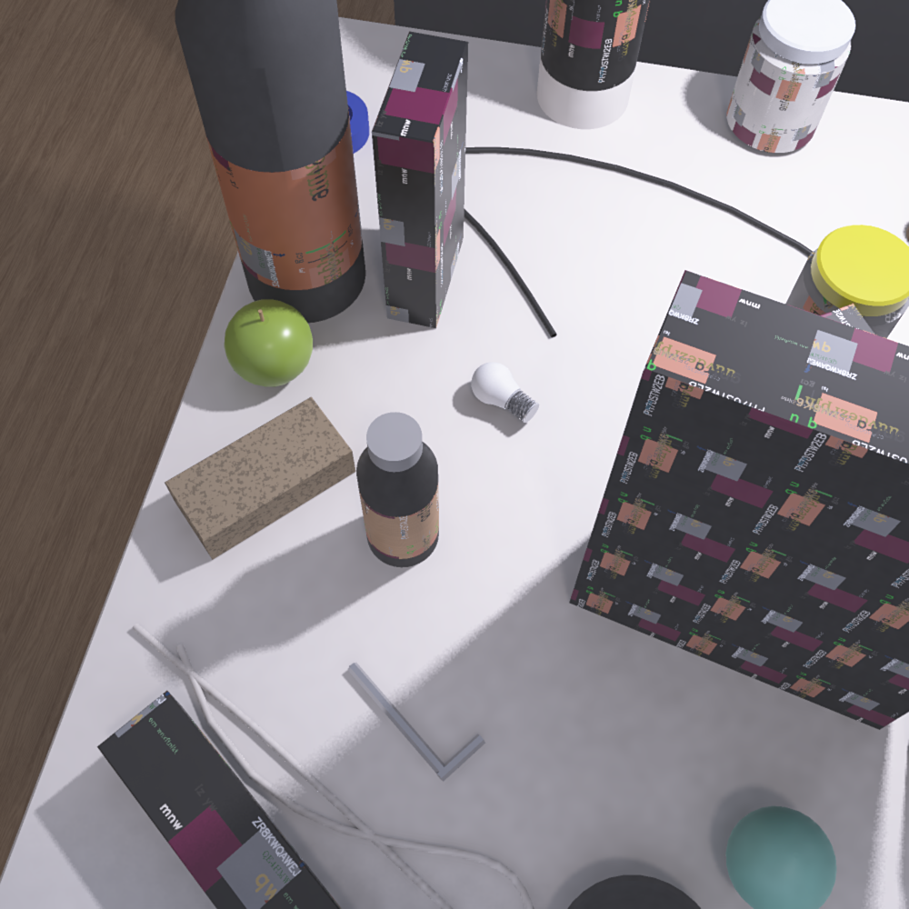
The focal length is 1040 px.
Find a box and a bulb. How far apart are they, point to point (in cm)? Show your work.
Box: at (262, 477), depth ≈ 65.6 cm
Bulb: at (502, 391), depth ≈ 69.7 cm
Difference in the image plane ≈ 16.4 cm
Depth difference = 69.7 - 65.6 = 4.1 cm
Distance = √(difference in the image plane² + depth difference²) = √(16.4² + 4.1²) = 16.9 cm
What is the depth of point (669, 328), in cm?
41.8
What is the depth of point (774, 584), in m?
0.516
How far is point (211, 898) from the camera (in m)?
0.537
